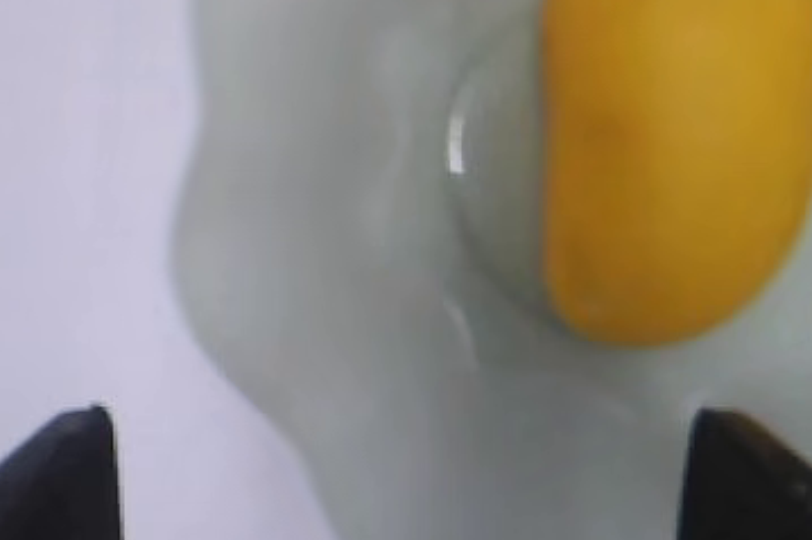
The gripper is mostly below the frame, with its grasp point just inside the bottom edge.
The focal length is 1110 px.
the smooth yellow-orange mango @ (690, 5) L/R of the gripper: Right.
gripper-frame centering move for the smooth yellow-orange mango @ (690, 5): Right: 2.5in, up: 1.1in.
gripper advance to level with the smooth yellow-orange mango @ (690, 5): 5.3in.
